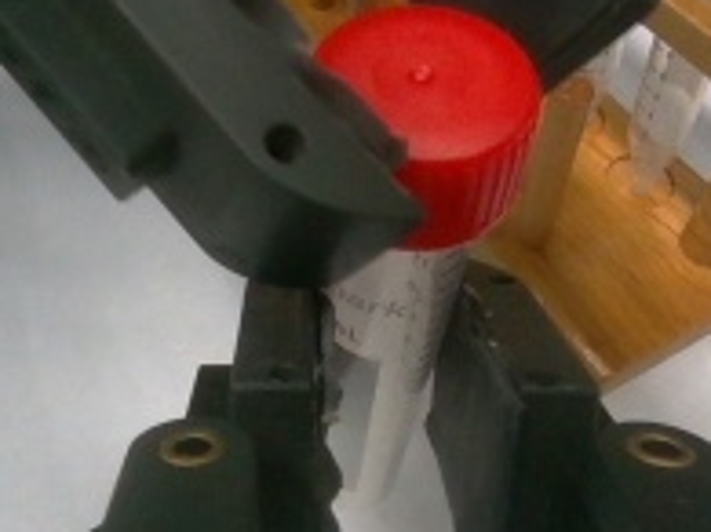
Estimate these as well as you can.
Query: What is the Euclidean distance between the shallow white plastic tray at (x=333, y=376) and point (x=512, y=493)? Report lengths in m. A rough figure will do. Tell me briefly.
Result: I can't see the shallow white plastic tray here.
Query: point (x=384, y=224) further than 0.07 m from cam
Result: No.
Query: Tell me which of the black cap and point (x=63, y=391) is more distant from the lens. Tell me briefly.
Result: I can't answer that: there isn't a black cap in the photo.
